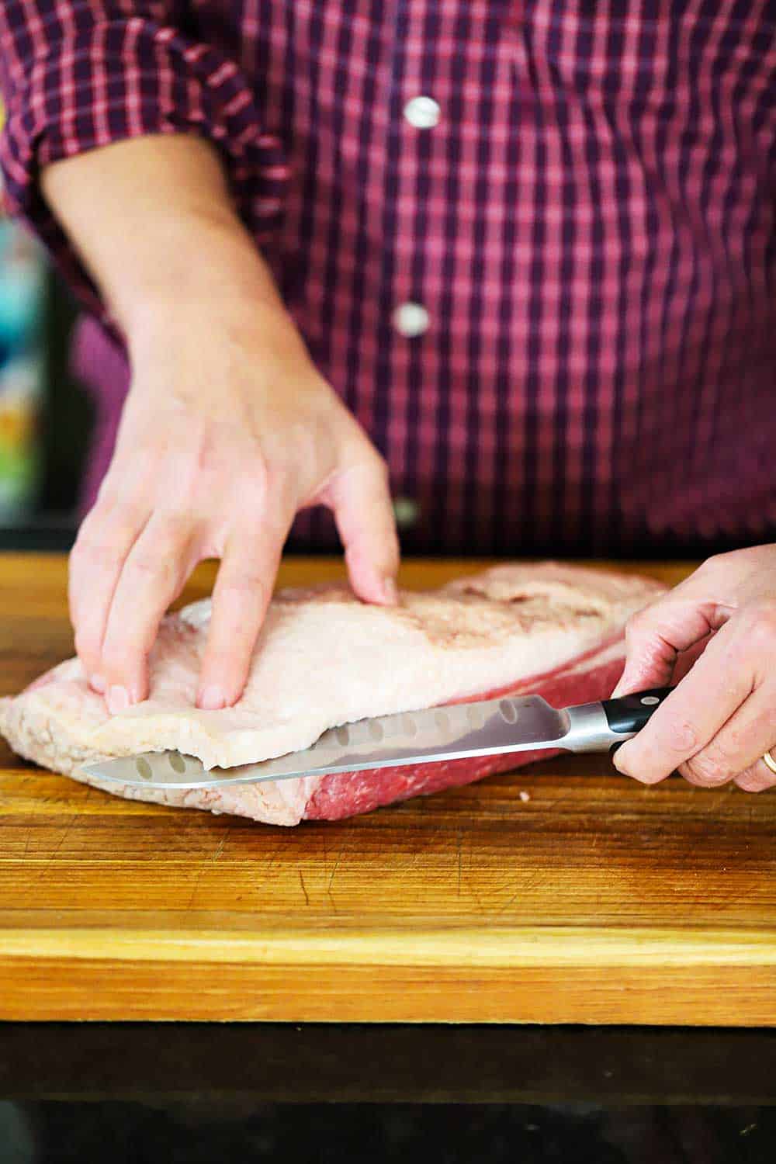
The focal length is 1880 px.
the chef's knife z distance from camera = 71 cm.
